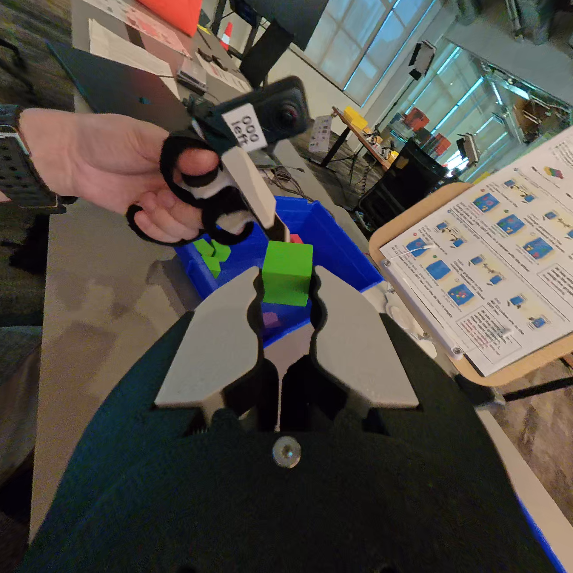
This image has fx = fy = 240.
(1) how far is the spot at pixel (149, 155) from the spot at pixel (563, 437) in real life
Roughly is fine. Use a full sentence.
Solution: Between the spot at pixel (563, 437) and the spot at pixel (149, 155), the distance is 159in.
(2) nearer the camera? the spot at pixel (149, 155) or the spot at pixel (563, 437)
Use a full sentence.
Solution: Weighing the spot at pixel (149, 155) against the spot at pixel (563, 437) for camera distance, the nearer is the spot at pixel (149, 155).
(3) How far from the spot at pixel (317, 418) is the spot at pixel (135, 188)? Roughly is fine. Reply in plain English.
Solution: Straight-line distance, the spot at pixel (135, 188) to the spot at pixel (317, 418): 12in.
(4) If you measured from the camera, how much farther would the spot at pixel (51, 226) be than the spot at pixel (135, 188)? Roughly is fine. Use a full sentence.
Solution: Behind the spot at pixel (135, 188), at a greater camera distance, sits the spot at pixel (51, 226), by 3in.
